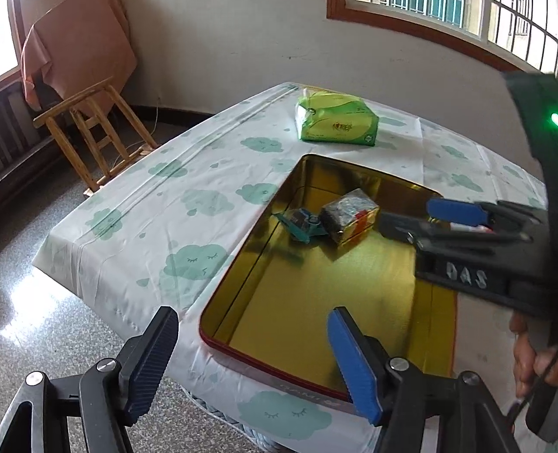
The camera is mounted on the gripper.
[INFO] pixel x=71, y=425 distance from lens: 49.6 centimetres.
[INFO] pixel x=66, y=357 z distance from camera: 66.8 centimetres.
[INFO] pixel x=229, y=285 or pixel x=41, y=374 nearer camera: Pixel x=41, y=374.
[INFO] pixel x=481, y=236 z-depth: 11.0 centimetres.
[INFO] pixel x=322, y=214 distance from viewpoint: 27.4 centimetres.
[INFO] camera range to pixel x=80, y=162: 73.2 centimetres.
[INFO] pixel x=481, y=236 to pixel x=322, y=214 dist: 17.5 centimetres.
